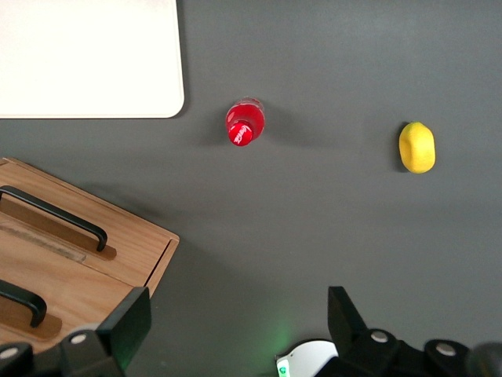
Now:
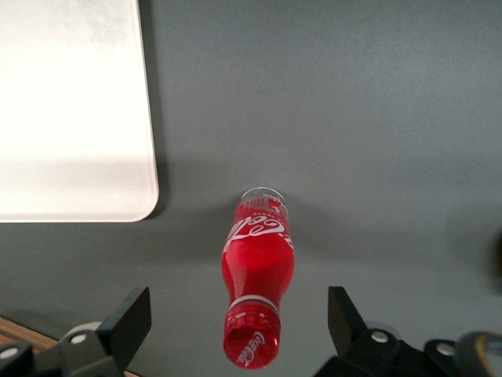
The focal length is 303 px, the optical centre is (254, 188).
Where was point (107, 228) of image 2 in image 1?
[149, 124]
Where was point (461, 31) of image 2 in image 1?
out of view
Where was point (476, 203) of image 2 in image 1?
[381, 109]
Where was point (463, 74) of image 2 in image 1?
[370, 24]
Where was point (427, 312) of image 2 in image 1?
[353, 183]
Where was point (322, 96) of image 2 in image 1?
[286, 37]
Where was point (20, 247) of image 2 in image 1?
[92, 137]
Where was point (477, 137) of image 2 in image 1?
[380, 64]
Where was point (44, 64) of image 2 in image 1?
[113, 12]
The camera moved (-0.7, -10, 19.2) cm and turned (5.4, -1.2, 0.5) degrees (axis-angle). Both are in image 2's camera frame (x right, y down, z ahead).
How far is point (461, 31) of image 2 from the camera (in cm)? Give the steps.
Same point in image 1: out of view, so can't triangulate
Estimated depth ≈ 25.8 cm
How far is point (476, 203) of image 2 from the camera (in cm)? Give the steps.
Same point in image 1: (381, 109)
Lens distortion: small
Without the rotation = (381, 109) rotated by (-5.4, 1.2, -0.5) degrees = (385, 137)
Parallax in x = 385 - 476 = -91 px
Pixels from centre = 385 - 254 = 131 px
Depth = (focal length * move right - pixels from centre * move ahead) / parallax = (303 * (-0.7) - 131 * 19.2) / (-91) = (-212.1 - 2515.2) / (-91) = -2727.3 / (-91) = 30.0 cm
